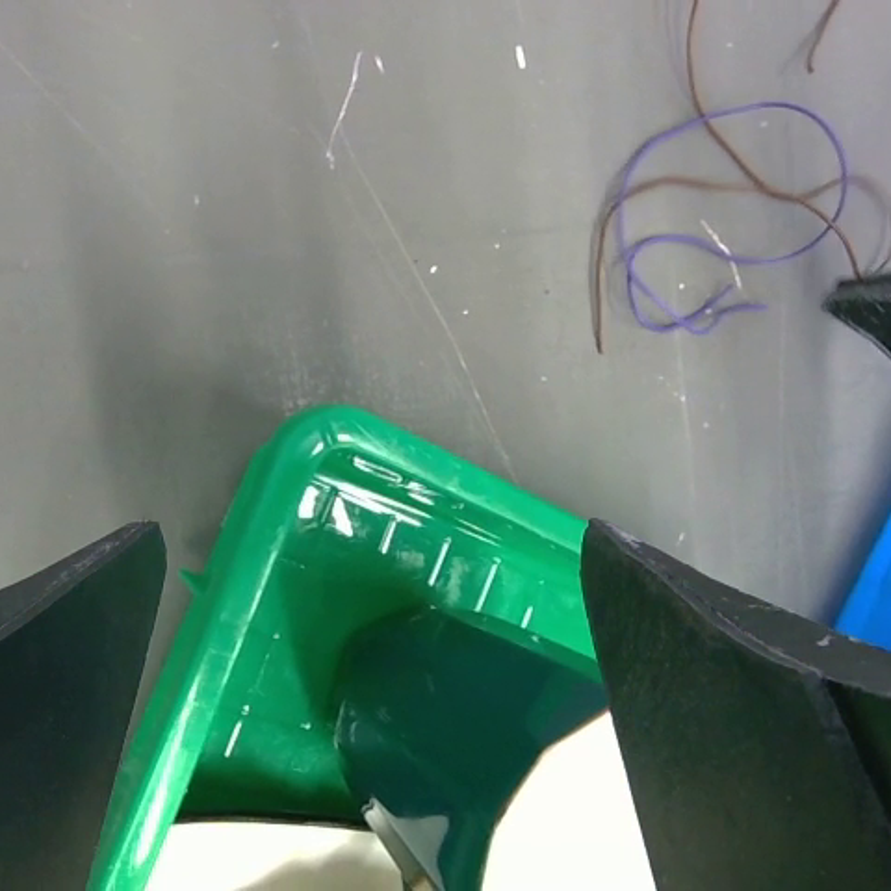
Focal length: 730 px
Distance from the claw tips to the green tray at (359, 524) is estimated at 111 millimeters.
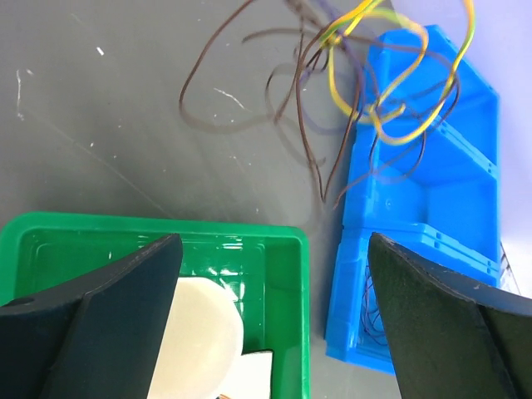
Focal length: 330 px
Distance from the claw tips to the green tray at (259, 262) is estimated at 222 millimeters.
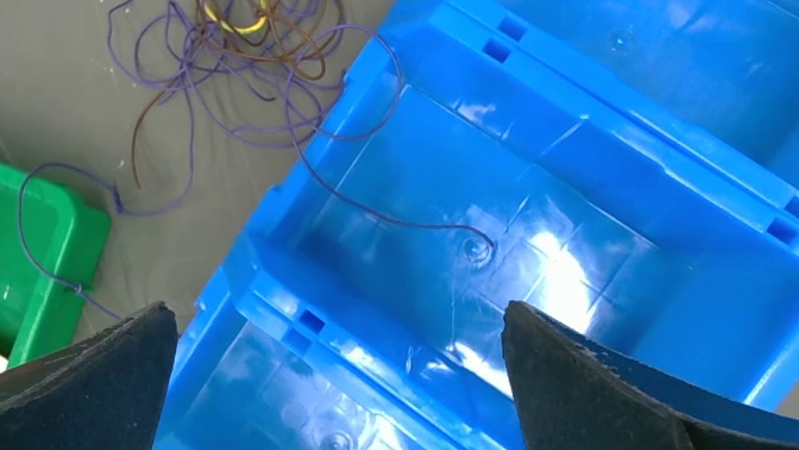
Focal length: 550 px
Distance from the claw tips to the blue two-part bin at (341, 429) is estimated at 222 millimeters.
